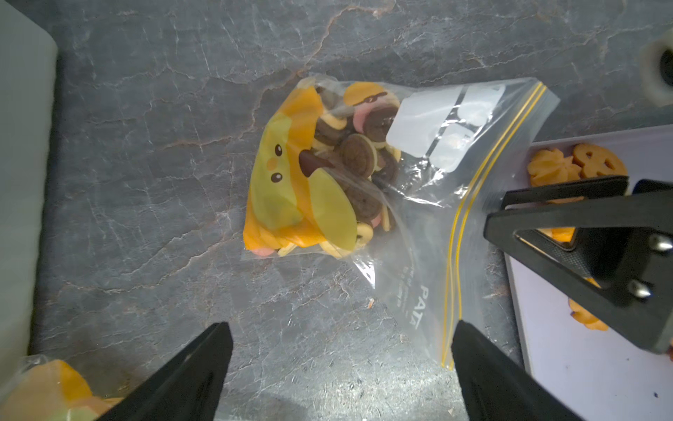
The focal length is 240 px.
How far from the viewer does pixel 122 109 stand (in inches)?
8.12

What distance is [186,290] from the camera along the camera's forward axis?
0.20 meters

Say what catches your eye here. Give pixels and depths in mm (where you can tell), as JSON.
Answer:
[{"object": "ziploc bag", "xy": [419, 219]}, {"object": "cookies", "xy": [359, 154], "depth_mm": 157}]

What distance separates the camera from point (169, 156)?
206mm

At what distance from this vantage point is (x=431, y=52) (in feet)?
0.76

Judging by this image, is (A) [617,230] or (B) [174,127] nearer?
(A) [617,230]

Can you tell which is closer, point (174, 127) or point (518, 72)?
point (174, 127)

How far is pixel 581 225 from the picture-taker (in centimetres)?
11.7

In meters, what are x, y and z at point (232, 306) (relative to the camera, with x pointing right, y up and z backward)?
(-0.091, -0.082, -0.199)

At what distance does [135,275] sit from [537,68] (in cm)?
41.8

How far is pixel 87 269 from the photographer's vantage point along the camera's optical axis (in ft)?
0.64

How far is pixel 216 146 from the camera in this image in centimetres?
20.9

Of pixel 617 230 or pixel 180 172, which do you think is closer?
pixel 617 230

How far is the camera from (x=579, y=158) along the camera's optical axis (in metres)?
0.22

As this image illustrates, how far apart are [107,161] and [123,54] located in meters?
0.09

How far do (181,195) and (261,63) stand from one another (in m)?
0.13

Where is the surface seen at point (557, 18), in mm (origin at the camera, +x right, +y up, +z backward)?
(229, 183, -247)

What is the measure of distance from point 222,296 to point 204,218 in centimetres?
6.5
